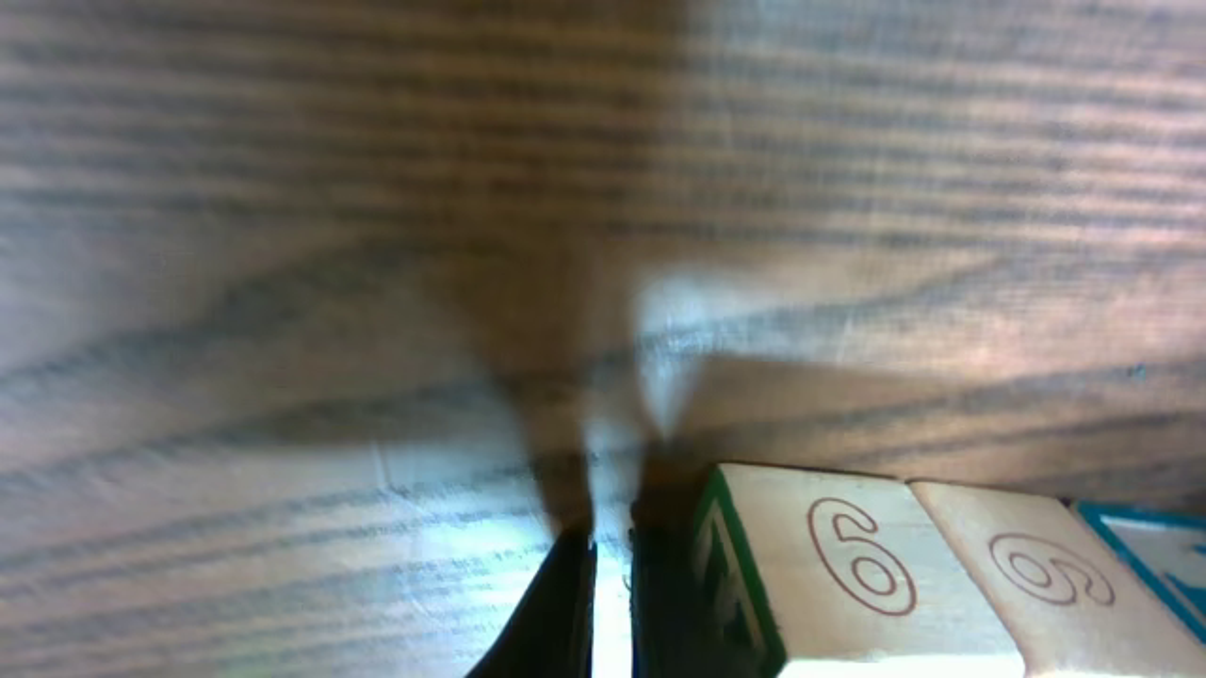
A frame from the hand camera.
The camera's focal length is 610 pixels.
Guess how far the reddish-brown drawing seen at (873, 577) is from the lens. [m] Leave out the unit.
0.077
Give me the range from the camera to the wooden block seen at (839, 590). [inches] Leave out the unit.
2.9
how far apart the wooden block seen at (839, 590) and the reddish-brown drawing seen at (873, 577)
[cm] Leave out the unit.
0.6
